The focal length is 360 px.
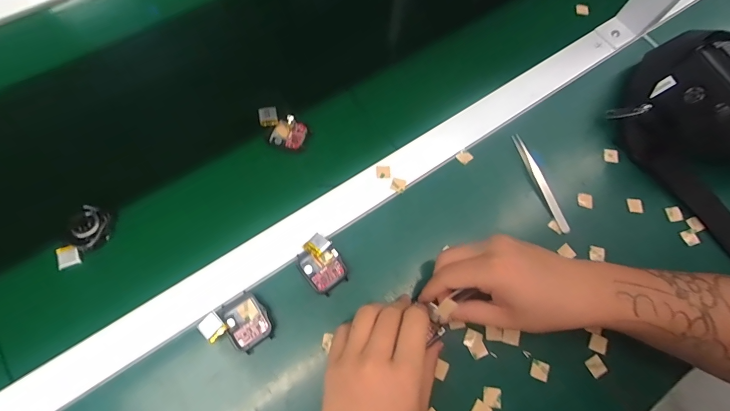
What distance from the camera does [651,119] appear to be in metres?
0.39

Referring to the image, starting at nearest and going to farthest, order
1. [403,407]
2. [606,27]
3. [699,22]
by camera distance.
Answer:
[403,407]
[606,27]
[699,22]

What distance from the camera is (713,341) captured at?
280mm

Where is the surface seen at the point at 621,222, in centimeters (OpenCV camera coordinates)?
(27.8, 1.9, 38.8)

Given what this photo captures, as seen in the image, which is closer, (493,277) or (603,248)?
(493,277)

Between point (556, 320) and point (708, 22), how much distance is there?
0.62 m

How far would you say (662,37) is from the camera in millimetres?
600

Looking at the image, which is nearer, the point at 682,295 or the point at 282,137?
the point at 682,295

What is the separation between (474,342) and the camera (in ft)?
1.10

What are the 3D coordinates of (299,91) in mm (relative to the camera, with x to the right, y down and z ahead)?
(-186, -324, 1016)

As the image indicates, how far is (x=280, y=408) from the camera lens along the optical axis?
0.31 metres

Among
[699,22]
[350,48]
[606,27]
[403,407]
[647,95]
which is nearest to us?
[403,407]

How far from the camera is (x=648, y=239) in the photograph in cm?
38.2

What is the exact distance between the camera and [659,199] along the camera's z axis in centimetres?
39.6

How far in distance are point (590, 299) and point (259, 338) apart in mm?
275

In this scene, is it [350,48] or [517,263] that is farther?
[350,48]

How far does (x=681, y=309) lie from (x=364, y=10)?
88.0 centimetres

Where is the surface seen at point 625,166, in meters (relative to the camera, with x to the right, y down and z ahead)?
(0.296, -0.044, 0.405)

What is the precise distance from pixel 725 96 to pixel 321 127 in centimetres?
88.5

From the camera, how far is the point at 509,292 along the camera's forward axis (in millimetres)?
275

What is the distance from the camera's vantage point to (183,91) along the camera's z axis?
3.191ft

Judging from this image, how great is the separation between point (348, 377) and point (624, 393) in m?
0.26
